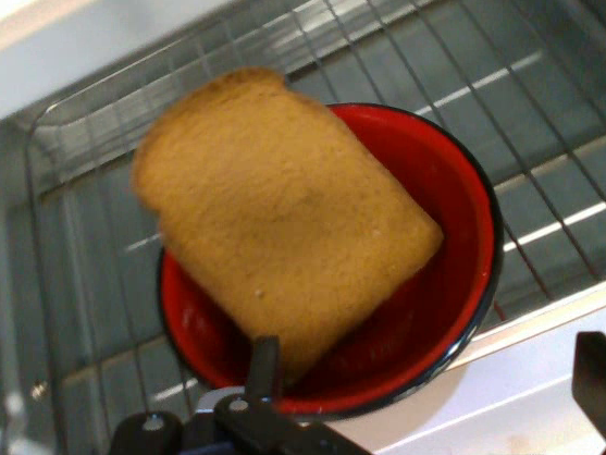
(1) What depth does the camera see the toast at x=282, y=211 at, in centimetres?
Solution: 30.6 cm
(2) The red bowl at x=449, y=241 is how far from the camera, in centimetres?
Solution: 30.8 cm
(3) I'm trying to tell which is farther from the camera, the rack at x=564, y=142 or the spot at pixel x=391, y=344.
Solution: the rack at x=564, y=142
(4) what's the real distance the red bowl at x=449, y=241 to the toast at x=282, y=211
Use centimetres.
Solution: 8.0 cm
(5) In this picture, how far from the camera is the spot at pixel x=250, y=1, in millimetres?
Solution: 470 mm
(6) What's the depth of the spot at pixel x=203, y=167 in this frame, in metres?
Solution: 0.306 m
